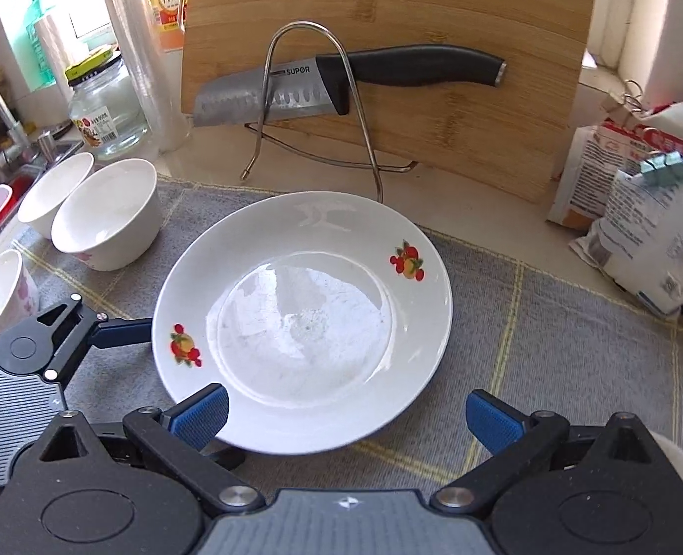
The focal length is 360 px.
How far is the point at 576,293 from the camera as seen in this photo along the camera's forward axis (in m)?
0.228

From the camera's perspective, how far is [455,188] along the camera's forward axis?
306 millimetres

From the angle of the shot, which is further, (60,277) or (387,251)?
(60,277)

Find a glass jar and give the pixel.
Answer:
(104, 109)

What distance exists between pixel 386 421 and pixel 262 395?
7.8 cm

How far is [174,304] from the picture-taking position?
0.726 feet

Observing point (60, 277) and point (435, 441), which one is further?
point (60, 277)

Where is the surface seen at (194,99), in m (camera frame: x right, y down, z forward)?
(-0.149, -0.185, 0.324)

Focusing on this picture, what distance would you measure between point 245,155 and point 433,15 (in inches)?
9.43

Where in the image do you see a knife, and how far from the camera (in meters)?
[341, 84], 0.234 meters

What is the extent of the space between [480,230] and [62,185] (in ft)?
1.504

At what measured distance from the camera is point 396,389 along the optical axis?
0.178 meters

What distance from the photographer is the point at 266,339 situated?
224 mm

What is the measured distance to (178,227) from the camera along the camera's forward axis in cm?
30.5

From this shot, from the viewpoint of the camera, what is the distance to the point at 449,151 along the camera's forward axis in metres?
0.231

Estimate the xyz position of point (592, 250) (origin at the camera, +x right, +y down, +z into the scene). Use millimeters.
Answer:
(195, -24, 238)

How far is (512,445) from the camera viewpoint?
68 mm

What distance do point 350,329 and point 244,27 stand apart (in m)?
0.270

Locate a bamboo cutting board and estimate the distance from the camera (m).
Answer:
(402, 118), 0.236 m
